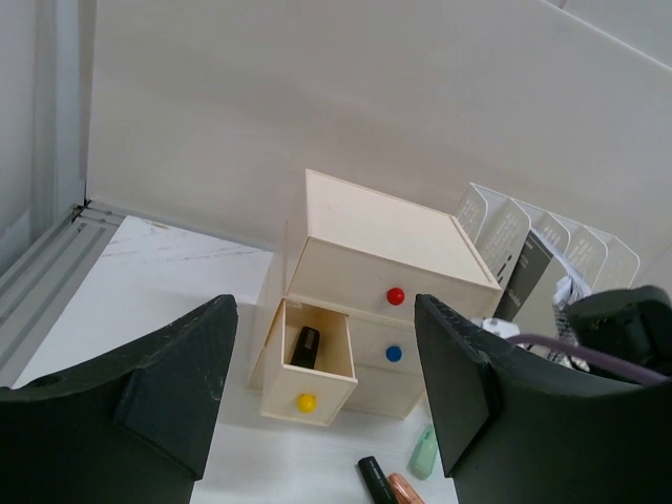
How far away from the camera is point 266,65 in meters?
0.63

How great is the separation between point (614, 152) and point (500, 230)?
30.4 cm

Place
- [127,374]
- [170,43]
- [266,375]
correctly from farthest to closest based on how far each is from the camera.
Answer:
[170,43] > [266,375] > [127,374]

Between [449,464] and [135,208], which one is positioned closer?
[449,464]

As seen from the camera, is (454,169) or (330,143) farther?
(454,169)

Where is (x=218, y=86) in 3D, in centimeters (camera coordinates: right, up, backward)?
(-18.9, 26.9, -64.1)

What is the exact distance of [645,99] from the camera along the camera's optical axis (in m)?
0.71

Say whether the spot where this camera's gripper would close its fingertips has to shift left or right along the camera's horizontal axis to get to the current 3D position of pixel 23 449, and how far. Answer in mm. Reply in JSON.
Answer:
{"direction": "left", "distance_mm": 36}

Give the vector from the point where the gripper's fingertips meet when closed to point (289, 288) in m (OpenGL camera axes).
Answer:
(-0.046, -0.015, -0.277)

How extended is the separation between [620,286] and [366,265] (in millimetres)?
526

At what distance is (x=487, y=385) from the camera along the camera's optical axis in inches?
2.93

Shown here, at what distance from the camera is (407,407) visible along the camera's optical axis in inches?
22.04

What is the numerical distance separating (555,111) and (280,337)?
0.63 metres

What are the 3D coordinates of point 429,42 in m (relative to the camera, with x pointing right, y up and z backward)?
(0.141, 0.334, -0.632)

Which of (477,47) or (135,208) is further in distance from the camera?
(135,208)

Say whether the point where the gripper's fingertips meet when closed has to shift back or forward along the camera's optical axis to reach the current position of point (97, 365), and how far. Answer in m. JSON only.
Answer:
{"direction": "back", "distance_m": 0.066}

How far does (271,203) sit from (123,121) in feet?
0.90

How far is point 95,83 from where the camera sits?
62.5 centimetres

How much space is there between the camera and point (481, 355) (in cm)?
8.6

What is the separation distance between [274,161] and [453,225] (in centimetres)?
33.2

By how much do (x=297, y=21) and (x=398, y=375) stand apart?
1.713 feet

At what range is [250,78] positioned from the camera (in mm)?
638

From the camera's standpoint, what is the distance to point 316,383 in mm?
378

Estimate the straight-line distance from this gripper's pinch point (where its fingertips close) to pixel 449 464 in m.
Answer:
0.07

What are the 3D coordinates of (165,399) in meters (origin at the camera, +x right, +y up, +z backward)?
(-0.038, -0.031, -0.089)

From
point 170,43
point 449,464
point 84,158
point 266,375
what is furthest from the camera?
point 84,158

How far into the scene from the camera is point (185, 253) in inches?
26.96
